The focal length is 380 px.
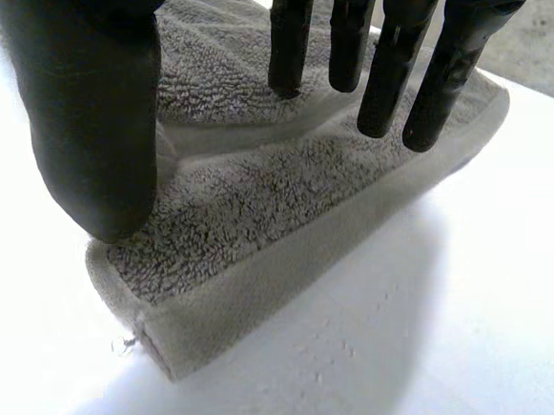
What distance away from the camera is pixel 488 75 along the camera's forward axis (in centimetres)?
51.8

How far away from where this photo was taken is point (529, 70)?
50.3 centimetres

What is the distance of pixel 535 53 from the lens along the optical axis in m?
0.493

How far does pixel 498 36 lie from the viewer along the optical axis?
511 mm

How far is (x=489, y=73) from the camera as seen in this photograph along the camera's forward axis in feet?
1.727

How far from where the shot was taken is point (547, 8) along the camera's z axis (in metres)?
0.468
